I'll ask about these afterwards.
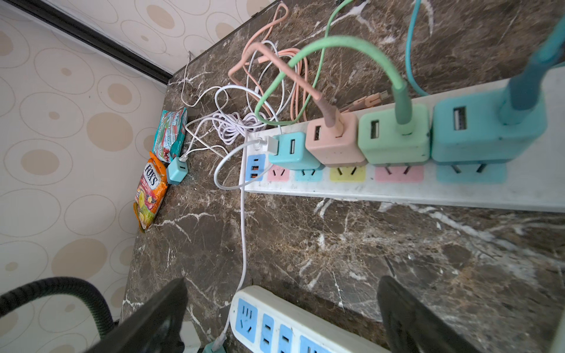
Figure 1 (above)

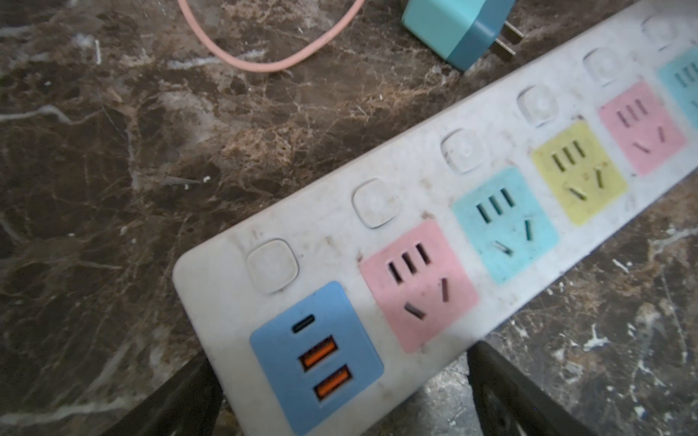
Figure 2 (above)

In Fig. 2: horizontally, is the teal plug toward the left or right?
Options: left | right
right
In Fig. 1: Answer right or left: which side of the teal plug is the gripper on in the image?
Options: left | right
right
